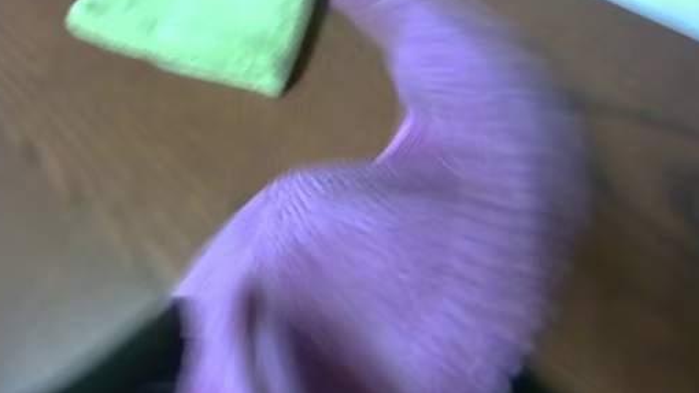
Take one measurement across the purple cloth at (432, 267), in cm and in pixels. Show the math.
Actual size ~ 17.2 cm
Endpoints: (274, 181), (539, 325)
Apparent size = sqrt((539 - 274)**2 + (325 - 181)**2) = 302 px
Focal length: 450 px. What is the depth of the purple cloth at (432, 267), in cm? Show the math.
Depth = focal length * actual size / apparent size = 450 * 17.2 / 302 = 25.6 cm
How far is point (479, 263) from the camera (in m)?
0.237
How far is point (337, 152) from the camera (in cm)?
29.2
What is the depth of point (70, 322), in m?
0.277
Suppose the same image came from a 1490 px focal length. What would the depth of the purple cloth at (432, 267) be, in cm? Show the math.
Depth = focal length * actual size / apparent size = 1490 * 17.2 / 302 = 84.9 cm
